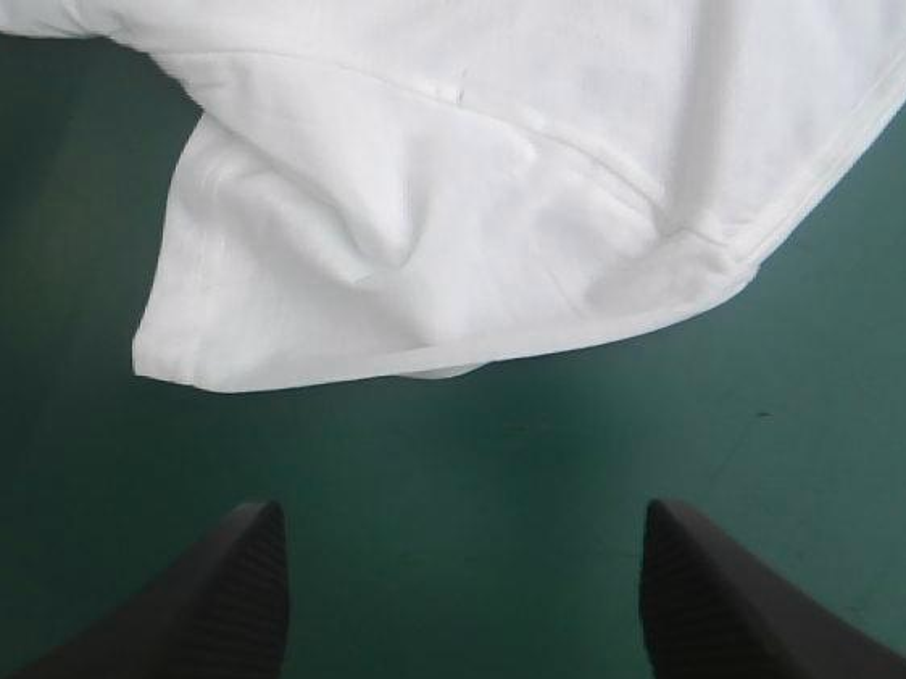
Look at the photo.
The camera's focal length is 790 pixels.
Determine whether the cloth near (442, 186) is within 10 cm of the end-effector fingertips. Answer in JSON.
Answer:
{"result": false}
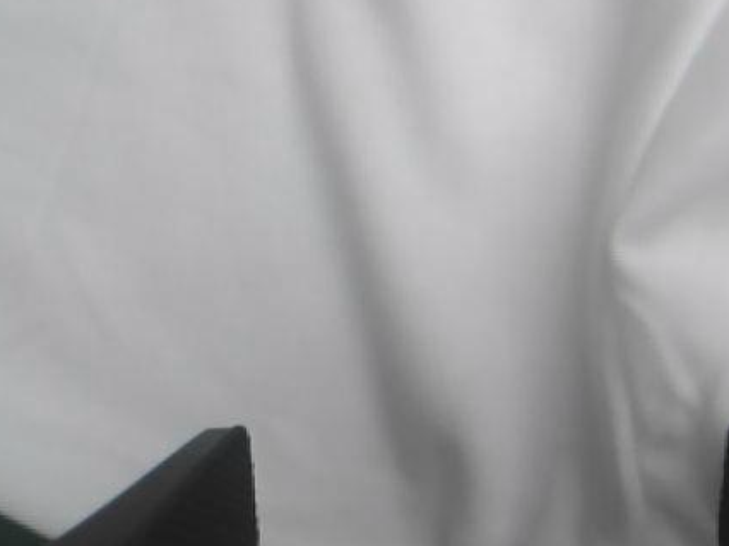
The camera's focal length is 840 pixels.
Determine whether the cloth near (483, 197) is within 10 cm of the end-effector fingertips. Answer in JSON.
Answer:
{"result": true}
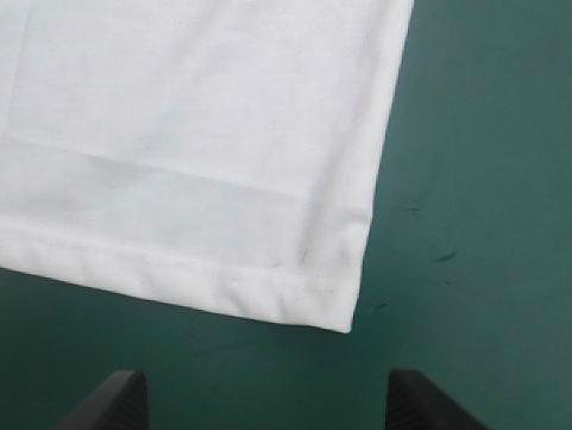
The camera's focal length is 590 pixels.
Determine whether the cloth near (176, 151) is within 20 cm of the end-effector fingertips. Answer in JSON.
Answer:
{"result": true}
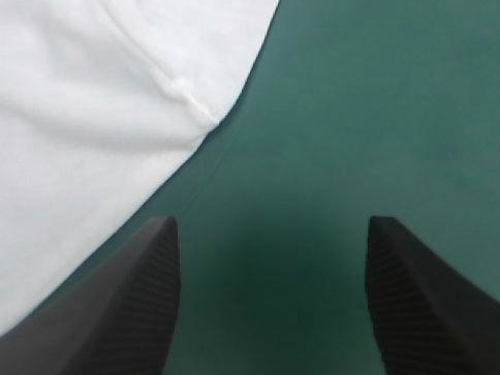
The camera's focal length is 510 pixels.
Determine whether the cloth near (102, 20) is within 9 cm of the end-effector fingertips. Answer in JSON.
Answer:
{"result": false}
